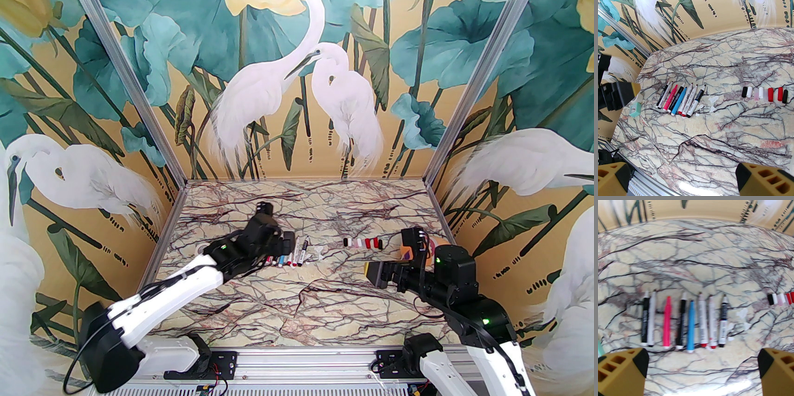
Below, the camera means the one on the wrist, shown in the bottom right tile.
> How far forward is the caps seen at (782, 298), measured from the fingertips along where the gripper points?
Estimated 228 millimeters.
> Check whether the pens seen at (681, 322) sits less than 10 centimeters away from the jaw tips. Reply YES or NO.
NO
